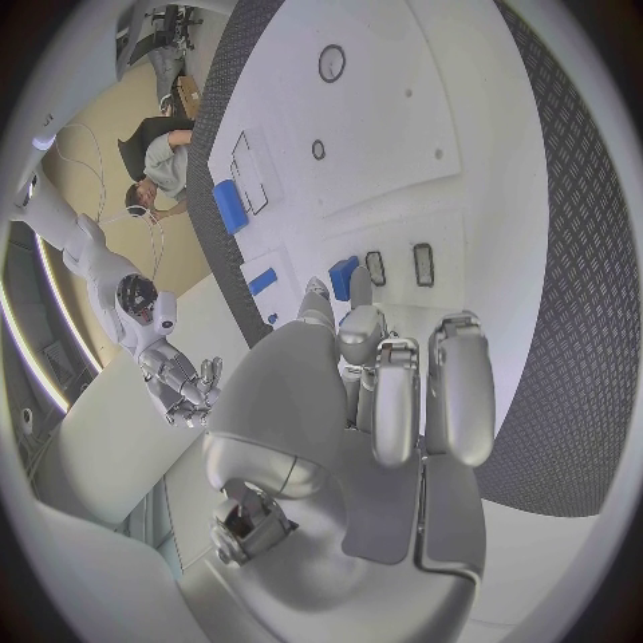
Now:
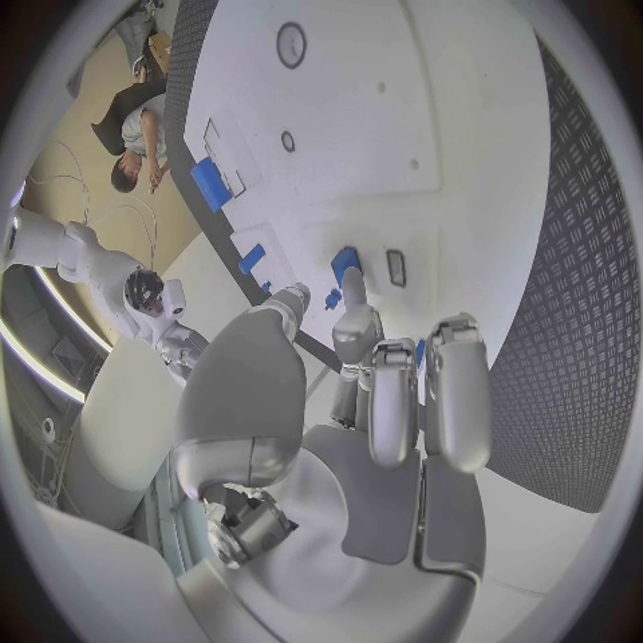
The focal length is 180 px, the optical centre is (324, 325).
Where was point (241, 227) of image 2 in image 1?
[254, 254]
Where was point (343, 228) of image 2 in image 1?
[367, 232]
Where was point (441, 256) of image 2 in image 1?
[466, 244]
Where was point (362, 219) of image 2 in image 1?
[388, 218]
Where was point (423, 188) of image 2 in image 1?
[448, 173]
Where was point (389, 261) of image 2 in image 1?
[415, 259]
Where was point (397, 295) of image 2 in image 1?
[423, 296]
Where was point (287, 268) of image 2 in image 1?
[298, 294]
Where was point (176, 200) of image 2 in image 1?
[186, 239]
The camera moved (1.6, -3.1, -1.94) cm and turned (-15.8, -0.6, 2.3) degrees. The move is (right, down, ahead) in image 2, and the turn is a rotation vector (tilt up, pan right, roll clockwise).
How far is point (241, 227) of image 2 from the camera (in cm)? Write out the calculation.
Same point in image 1: (254, 254)
Lens distortion: too large to triangulate
Estimated depth ~ 26.0 cm
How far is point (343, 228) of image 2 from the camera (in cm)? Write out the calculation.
Same point in image 1: (367, 232)
Lens distortion: too large to triangulate
Estimated depth ~ 12.2 cm
